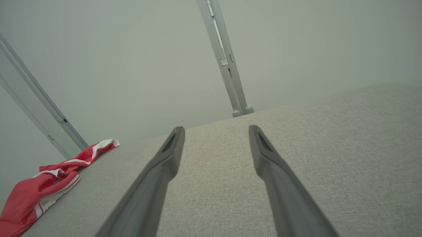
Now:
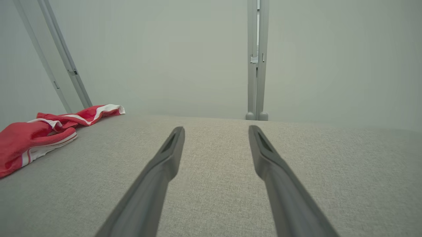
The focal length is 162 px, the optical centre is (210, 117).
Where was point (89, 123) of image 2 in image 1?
[88, 163]
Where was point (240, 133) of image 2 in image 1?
[223, 132]
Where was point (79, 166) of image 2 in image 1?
[87, 202]
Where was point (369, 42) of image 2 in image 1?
[317, 18]
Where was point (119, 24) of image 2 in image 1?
[94, 65]
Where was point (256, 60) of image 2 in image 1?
[225, 62]
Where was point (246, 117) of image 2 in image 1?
[233, 115]
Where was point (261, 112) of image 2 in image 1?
[246, 107]
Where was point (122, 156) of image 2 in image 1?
[123, 182]
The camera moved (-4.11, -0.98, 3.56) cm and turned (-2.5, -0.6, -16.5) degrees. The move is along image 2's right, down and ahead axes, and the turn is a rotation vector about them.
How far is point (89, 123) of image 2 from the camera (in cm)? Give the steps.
In image 1: (88, 163)
Lens distortion: small
With the camera's turn undone = (88, 163) rotated by (2.5, 0.6, 16.5) degrees = (85, 120)
Disparity in x = 85 - 89 = -4 px, too small to triangulate
Depth ~ 50.8 cm
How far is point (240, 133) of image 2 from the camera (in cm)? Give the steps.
In image 1: (223, 132)
Lens distortion: small
With the camera's turn undone = (223, 132) rotated by (2.5, 0.6, 16.5) degrees = (221, 128)
Disparity in x = 221 - 240 = -19 px
Pixels from centre = 221 - 210 = 11 px
Depth = (focal length * move right - pixels from centre * move ahead) / disparity = (162 * (-4.11) - 11 * 3.56) / (-19) = (-665.82 - 39.16) / (-19) = -704.98 / (-19) = 37.1 cm
